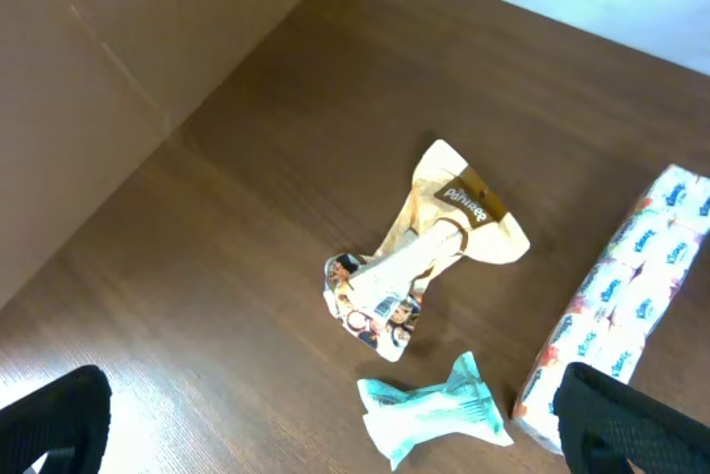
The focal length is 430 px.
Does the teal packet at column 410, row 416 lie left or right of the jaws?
Right
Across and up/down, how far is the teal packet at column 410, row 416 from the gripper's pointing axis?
0.054 metres right; 0.231 metres down
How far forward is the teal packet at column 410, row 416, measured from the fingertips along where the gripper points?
0.195 metres
